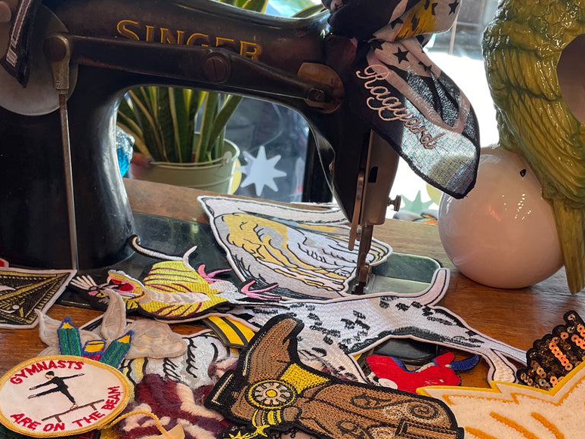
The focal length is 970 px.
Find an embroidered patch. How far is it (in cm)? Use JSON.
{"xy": [379, 326], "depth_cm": 70.7}
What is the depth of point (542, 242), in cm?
74.8
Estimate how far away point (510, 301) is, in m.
0.77
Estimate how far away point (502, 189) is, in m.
0.75
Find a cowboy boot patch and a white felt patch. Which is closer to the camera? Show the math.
Cowboy boot patch: at (329, 408), depth: about 60.6 cm
White felt patch: at (289, 247), depth: about 81.8 cm
Compare the depths: 60.6 < 81.8
Closer to the camera: cowboy boot patch
